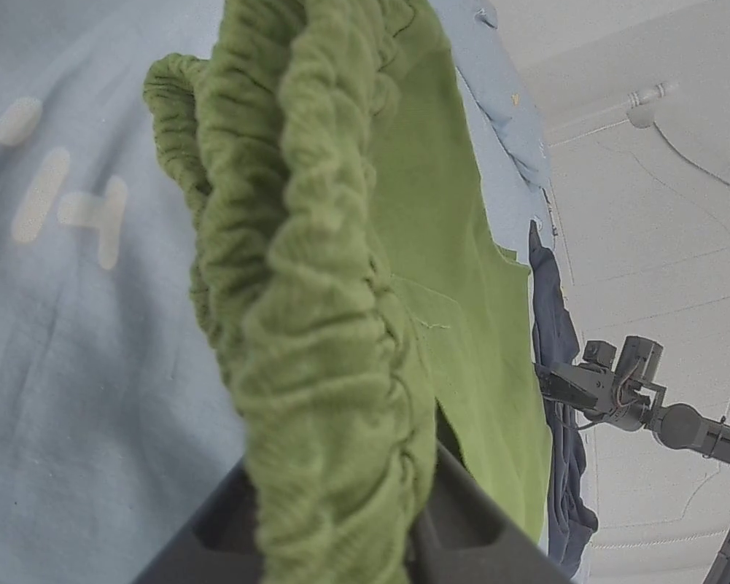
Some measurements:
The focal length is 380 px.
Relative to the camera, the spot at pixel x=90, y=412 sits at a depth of 3 inches.
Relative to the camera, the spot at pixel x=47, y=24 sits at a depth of 3 inches.
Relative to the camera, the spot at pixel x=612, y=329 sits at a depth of 36 inches.
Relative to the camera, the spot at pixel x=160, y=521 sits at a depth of 4 inches.
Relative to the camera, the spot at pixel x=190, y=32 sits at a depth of 5 inches.
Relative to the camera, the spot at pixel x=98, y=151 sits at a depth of 3 inches.
